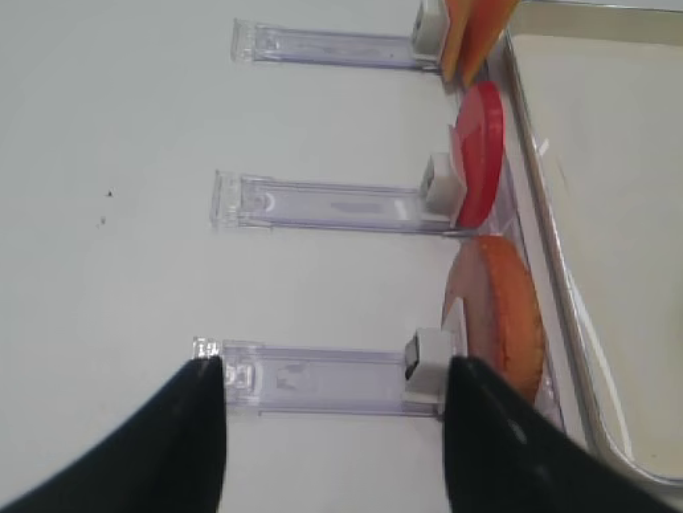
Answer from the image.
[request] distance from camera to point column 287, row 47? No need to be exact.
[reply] Approximately 48 cm.
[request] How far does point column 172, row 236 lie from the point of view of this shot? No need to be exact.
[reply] Roughly 38 cm.
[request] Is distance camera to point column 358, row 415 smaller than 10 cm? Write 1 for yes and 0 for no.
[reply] 0
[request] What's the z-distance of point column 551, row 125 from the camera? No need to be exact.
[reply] 46 cm, roughly.
